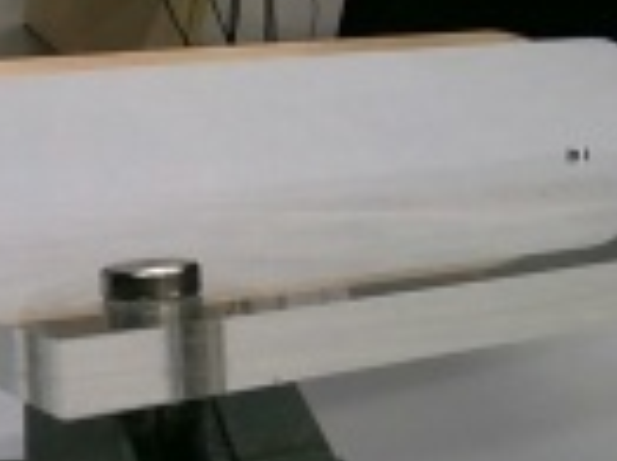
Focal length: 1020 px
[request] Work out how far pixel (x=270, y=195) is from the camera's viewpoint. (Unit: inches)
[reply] approx. 16.6 in
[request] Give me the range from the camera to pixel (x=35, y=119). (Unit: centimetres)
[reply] approx. 43.1 cm
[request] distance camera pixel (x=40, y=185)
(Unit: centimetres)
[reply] approx. 38.3 cm
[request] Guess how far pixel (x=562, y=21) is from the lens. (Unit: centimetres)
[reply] approx. 124.1 cm
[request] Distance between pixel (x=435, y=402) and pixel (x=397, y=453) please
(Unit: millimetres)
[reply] approx. 33 mm
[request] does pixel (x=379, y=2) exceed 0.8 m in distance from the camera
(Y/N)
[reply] Y
